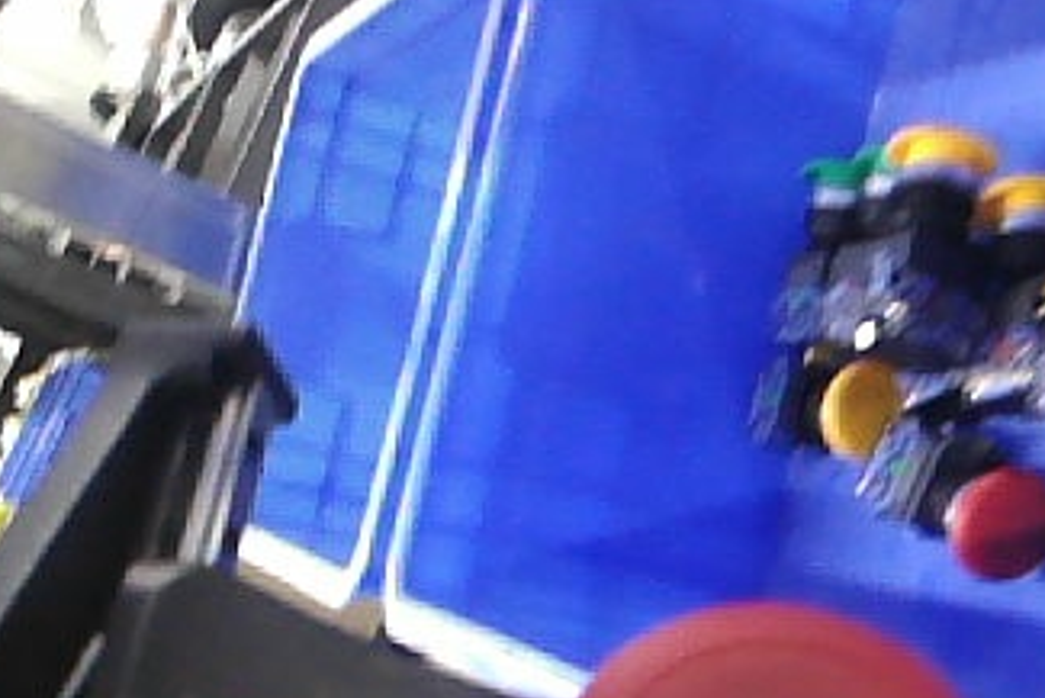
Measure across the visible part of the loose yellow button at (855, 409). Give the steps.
Actual size ≈ 3.8 cm
Edges: (829, 448), (888, 363)
Apparent size = √((888 - 829)² + (448 - 363)²) = 103 px
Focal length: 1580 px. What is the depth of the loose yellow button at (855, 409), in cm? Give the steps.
Distance from the camera = focal length · actual size / apparent size = 1580 · 3.8 / 103 = 58.3 cm
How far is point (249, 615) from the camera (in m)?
0.173
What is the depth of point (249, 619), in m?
0.173
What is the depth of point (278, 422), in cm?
21.8
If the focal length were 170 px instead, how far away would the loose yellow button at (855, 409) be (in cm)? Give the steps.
Distance from the camera = focal length · actual size / apparent size = 170 · 3.8 / 103 = 6.3 cm
